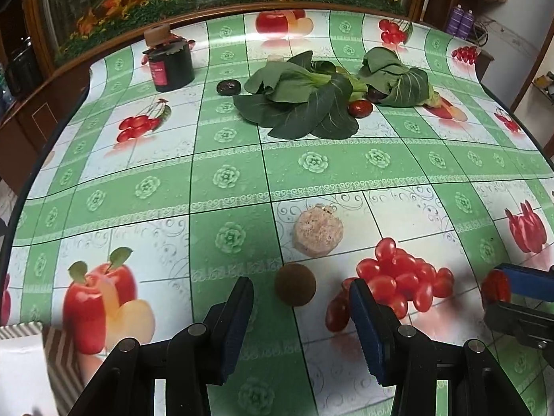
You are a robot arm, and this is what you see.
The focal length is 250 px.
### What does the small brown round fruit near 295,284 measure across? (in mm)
26 millimeters

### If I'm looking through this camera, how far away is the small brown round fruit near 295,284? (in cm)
13 centimeters

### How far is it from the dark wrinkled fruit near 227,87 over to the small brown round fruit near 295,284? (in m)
0.22 meters

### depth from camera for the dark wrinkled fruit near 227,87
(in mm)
227 millimeters

